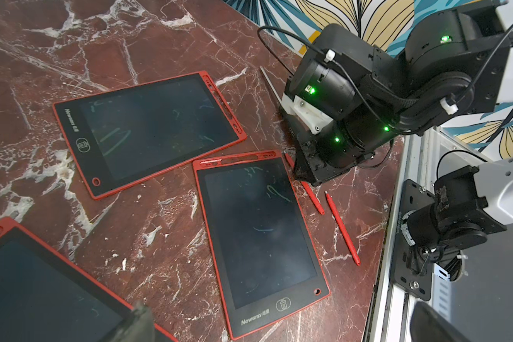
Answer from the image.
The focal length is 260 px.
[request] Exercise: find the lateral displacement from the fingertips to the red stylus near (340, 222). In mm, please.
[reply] 96 millimeters to the right
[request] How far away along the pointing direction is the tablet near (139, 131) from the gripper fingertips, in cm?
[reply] about 28.9 centimeters
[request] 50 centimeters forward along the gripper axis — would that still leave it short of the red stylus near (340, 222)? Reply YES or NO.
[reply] NO
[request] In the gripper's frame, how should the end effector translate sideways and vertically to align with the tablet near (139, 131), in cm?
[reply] 20.2 centimeters to the left and 3.8 centimeters down
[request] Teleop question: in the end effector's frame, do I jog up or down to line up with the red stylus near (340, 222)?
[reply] down
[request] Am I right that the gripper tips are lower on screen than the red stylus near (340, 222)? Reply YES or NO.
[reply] YES
